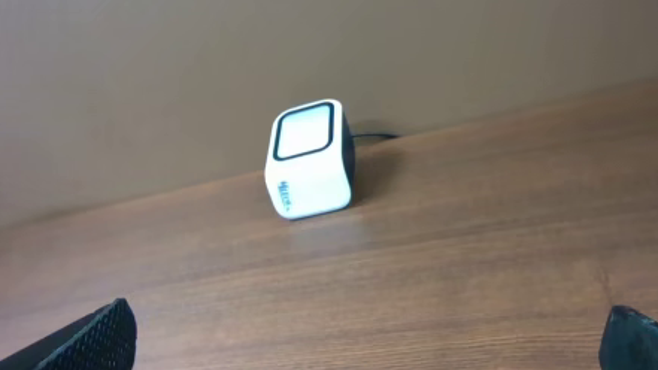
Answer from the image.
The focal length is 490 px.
Q1. Estimate how far from the lens the surface at [473, 299] is. (Unit: mm)
A1. The distance between the lens and the surface at [473, 299] is 351 millimeters.

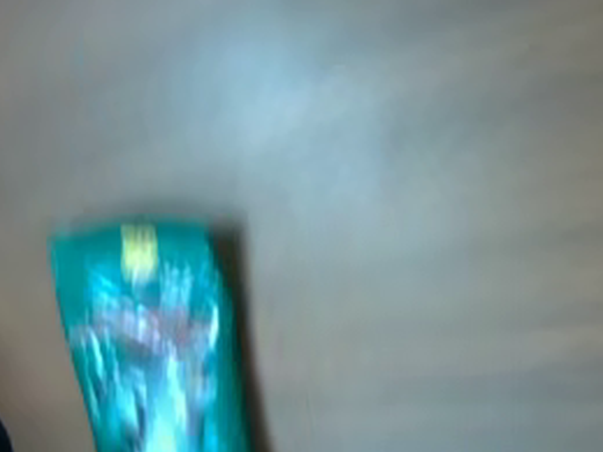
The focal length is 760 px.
Q2. Estimate how far from the lens the surface at [293, 207] is. (Unit: mm)
A2. The distance between the lens and the surface at [293, 207] is 393 millimeters.

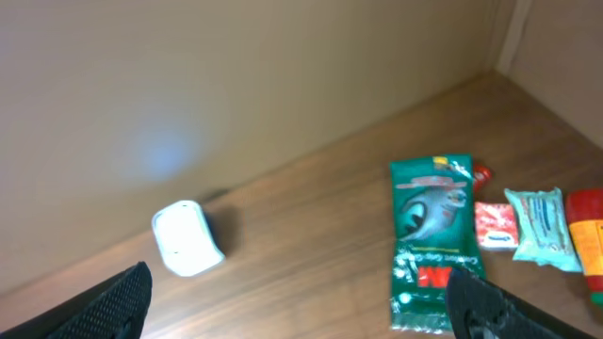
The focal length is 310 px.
Q3. Estimate how far from the lens the surface at [68, 53] is. (Unit: mm)
A3. The distance between the lens and the surface at [68, 53] is 383 millimeters.

